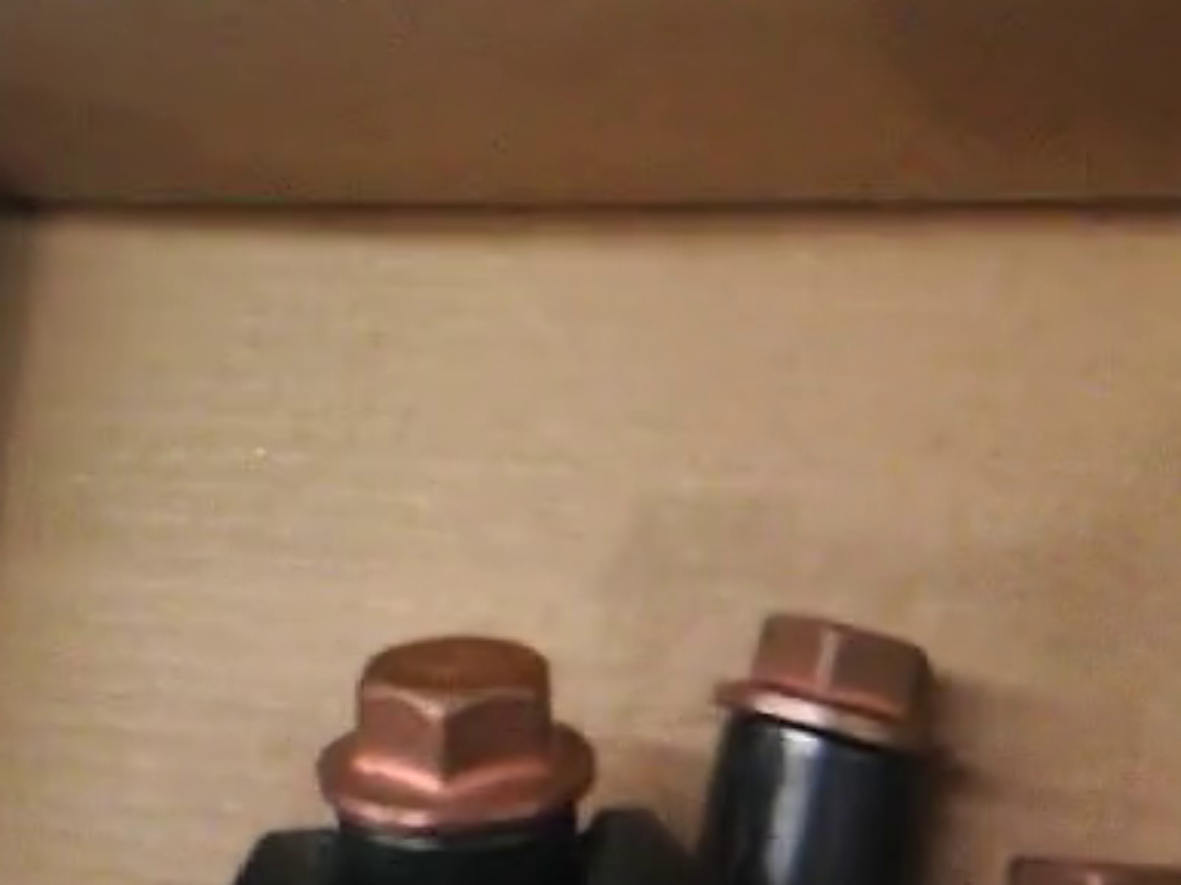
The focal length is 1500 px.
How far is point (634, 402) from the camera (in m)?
0.153
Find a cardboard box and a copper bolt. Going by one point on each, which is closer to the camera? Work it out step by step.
Cardboard box: at (53, 341), depth ~ 17.1 cm
Copper bolt: at (855, 684), depth ~ 13.0 cm
Compare the depths: 13.0 < 17.1
Closer: copper bolt
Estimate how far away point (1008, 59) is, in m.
0.126
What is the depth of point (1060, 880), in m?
0.123
